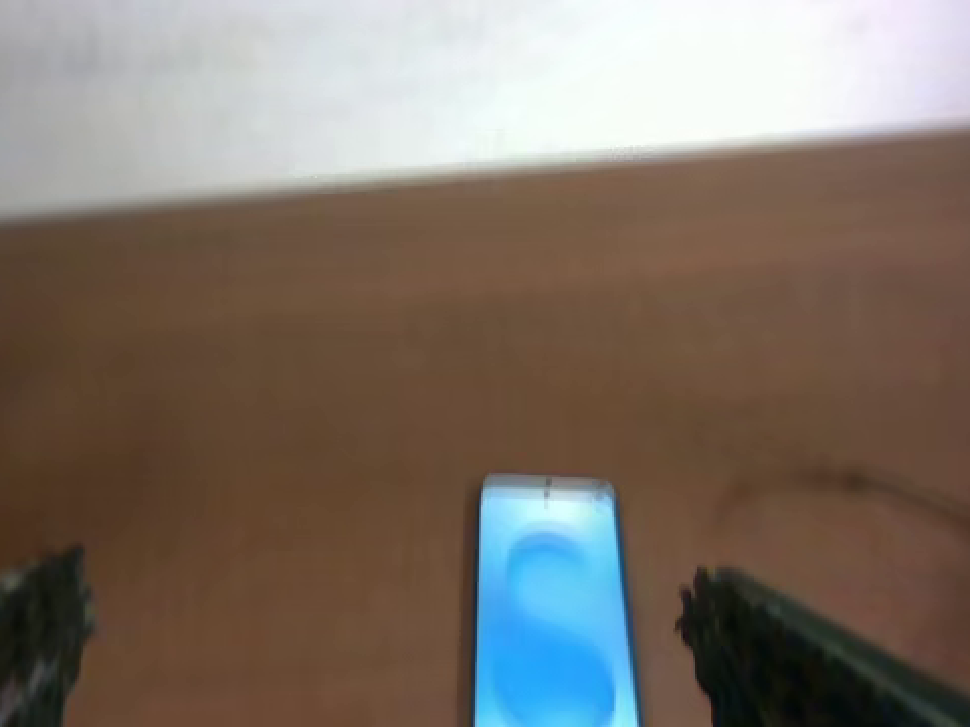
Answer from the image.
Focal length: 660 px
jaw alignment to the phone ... 8 centimetres right, 19 centimetres down
